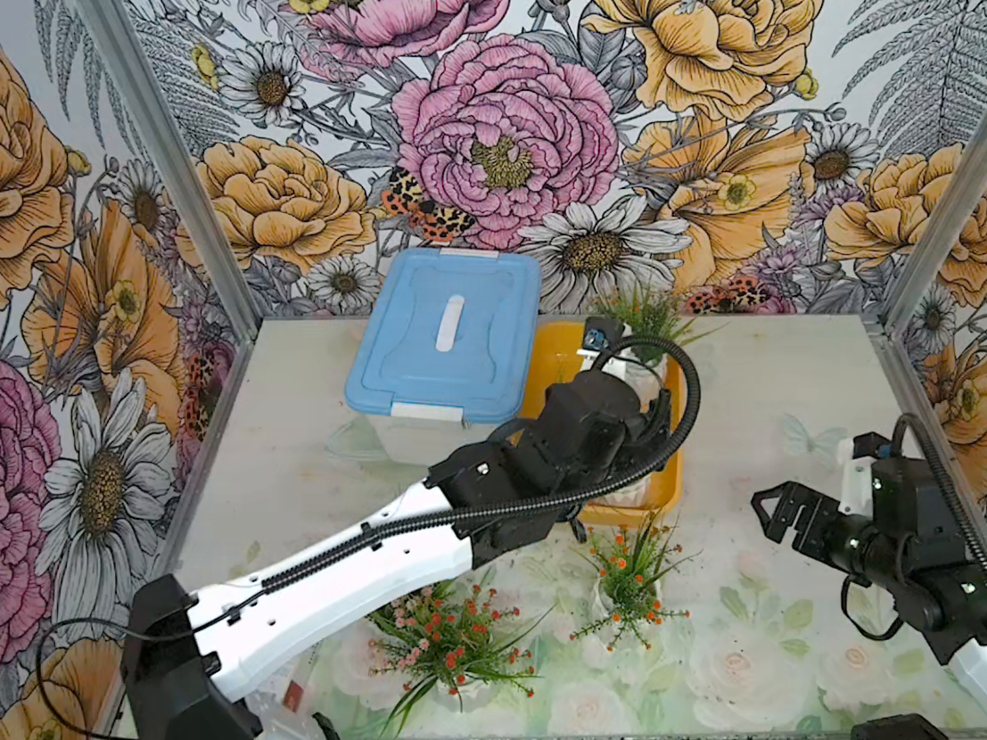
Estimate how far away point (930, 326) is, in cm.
118.5
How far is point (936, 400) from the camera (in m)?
1.165
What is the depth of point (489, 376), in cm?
92.7
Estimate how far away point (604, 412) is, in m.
0.498
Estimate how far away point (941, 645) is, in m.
0.545
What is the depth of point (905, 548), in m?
0.584
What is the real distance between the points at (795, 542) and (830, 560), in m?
0.040
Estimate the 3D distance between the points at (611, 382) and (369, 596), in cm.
24.0
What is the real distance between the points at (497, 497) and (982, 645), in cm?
38.0
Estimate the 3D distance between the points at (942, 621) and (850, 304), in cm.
84.5
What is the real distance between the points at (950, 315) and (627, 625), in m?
0.772
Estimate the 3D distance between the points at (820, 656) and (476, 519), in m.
0.614
